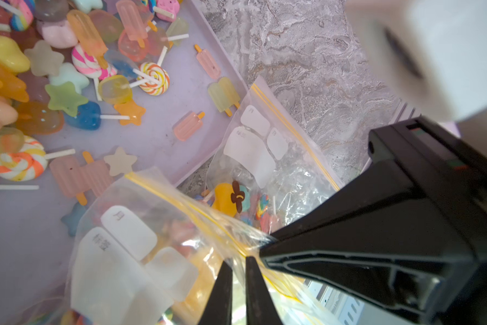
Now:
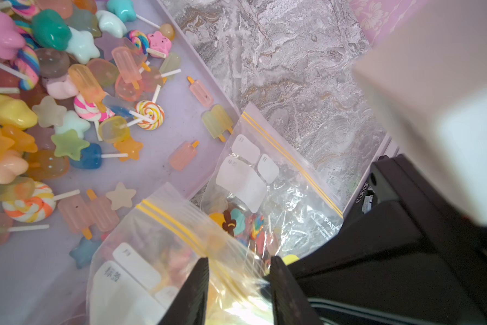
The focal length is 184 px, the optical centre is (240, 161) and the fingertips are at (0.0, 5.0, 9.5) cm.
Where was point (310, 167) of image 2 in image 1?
[317, 149]
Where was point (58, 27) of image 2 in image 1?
out of view
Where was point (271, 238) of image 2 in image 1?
[275, 221]
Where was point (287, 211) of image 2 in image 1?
[292, 193]
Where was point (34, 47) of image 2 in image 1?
out of view
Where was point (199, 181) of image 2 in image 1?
[203, 154]
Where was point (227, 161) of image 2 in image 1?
[236, 132]
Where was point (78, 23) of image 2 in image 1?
out of view
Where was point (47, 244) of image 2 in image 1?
[35, 207]
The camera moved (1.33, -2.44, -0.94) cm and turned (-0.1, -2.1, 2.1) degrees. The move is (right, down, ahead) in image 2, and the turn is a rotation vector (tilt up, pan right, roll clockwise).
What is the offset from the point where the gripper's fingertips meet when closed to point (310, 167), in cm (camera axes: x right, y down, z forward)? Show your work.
Same point in image 1: (317, 149)
Lens distortion: small, but non-square pixels can throw off triangulation
Depth by eye ≈ 22.7 cm
Right of the camera = (x − centre x) × depth / focal length = (310 − 240) × 22.7 / 184 = 8.6 cm
Down from the camera = (y − centre y) × depth / focal length = (167 − 161) × 22.7 / 184 = 0.7 cm
From the fingertips = (right, down, depth) − fingertips = (8.6, 0.7, 22.7) − (0.0, 5.0, 9.5) = (8.6, -4.3, 13.2) cm
Is that point where the fingertips would close? no
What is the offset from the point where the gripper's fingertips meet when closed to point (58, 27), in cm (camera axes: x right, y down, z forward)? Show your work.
Same point in image 1: out of view, so can't triangulate
Depth by eye ≈ 12.7 cm
Right of the camera ≈ -12.6 cm
Down from the camera ≈ -8.7 cm
From the fingertips = (right, down, depth) − fingertips = (-12.6, -8.7, 12.7) − (0.0, 5.0, 9.5) = (-12.6, -13.7, 3.2) cm
Is that point where the fingertips would close? no
